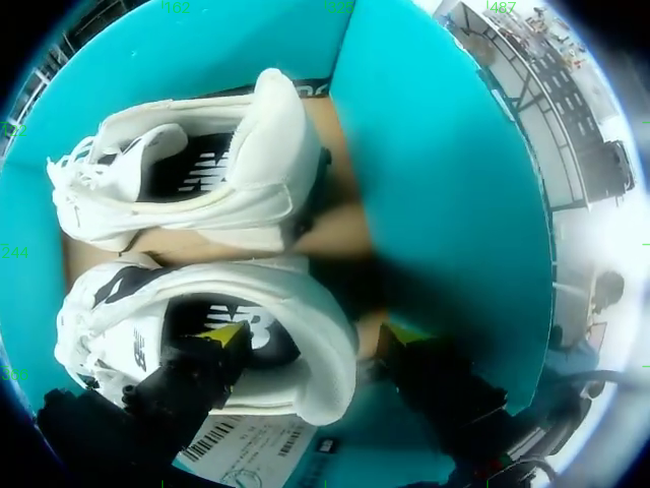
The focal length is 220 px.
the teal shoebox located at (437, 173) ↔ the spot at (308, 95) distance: 16.5 centimetres
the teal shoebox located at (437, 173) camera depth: 8.6 centimetres
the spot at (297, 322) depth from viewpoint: 8.1 centimetres
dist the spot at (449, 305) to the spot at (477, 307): 2.2 centimetres
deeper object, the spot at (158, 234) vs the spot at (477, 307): The spot at (158, 234)
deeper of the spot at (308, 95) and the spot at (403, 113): The spot at (308, 95)
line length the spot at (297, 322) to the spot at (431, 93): 11.7 centimetres
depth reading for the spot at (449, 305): 9.6 centimetres
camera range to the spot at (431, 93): 6.9 centimetres
